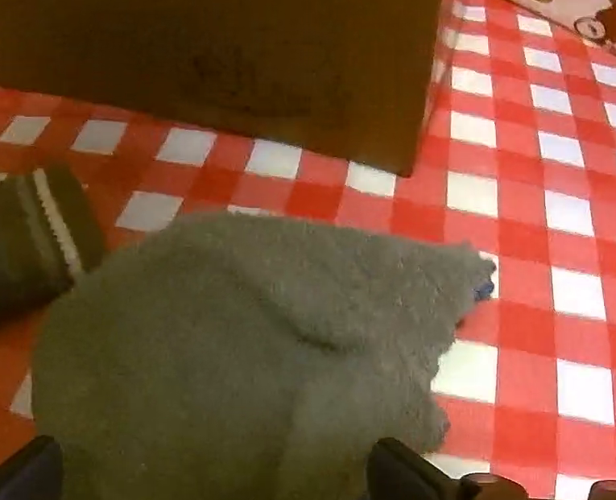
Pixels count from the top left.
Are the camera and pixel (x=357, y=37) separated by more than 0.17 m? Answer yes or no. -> Yes.
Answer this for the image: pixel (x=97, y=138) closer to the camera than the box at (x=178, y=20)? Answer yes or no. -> No.
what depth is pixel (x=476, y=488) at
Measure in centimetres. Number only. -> 9.3
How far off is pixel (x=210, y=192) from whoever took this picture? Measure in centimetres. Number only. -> 30.8
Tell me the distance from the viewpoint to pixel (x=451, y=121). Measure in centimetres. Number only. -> 35.2
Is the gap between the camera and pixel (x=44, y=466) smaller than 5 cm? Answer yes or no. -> No.
